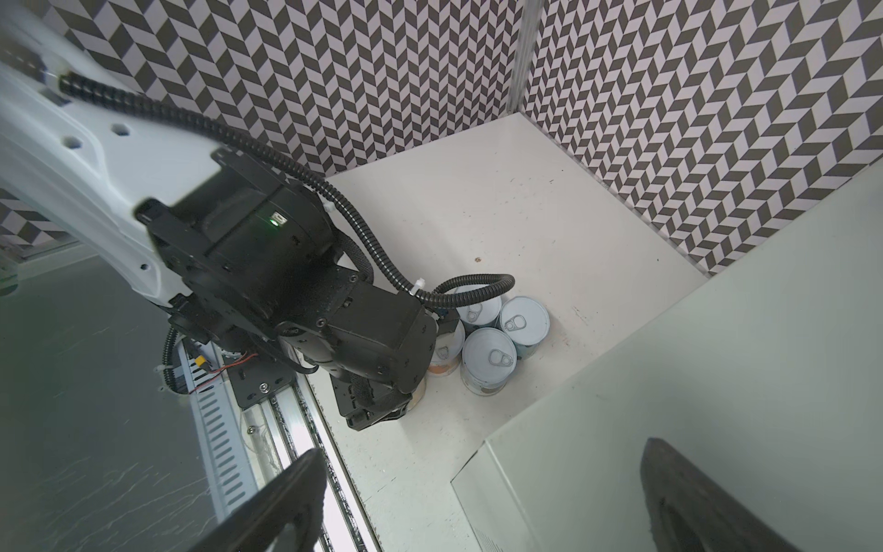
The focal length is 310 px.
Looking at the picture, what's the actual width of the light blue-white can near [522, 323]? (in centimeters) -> 7.0 cm
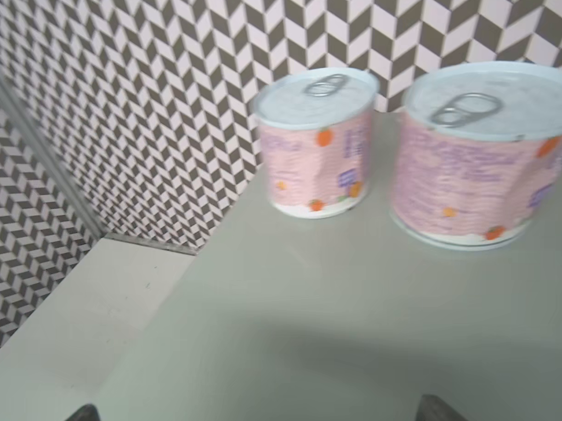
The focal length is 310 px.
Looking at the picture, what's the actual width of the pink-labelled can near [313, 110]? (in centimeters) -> 6.4 cm
